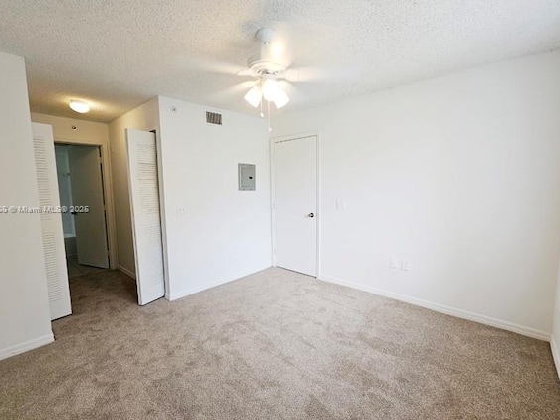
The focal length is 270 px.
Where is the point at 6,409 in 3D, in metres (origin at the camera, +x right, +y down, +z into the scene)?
(-1.75, 1.27, 1.73)

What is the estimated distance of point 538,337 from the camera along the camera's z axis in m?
2.42

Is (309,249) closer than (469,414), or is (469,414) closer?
(469,414)

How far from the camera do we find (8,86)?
2.20 metres

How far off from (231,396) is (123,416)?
2.14ft

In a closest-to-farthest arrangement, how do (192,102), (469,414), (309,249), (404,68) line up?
(469,414)
(404,68)
(192,102)
(309,249)

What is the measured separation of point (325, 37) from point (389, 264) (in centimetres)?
252

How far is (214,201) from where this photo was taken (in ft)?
12.4

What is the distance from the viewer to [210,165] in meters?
3.70

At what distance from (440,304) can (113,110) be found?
187 inches

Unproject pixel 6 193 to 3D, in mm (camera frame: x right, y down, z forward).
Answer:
(-2234, -137, 2219)

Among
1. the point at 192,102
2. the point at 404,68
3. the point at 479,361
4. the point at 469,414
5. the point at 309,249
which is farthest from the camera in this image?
the point at 309,249

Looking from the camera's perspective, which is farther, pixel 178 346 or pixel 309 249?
pixel 309 249

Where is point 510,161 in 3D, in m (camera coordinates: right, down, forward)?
(2.04, -0.43, 2.45)

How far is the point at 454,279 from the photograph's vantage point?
2.84 m

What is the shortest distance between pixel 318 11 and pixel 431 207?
7.22ft

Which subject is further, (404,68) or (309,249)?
(309,249)

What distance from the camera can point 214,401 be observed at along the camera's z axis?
1782mm

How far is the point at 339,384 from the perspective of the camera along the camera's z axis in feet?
6.31

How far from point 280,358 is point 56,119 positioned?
449cm

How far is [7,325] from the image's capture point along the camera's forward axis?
89.1 inches

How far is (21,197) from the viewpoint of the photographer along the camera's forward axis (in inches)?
90.2

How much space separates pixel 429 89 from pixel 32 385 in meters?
4.24
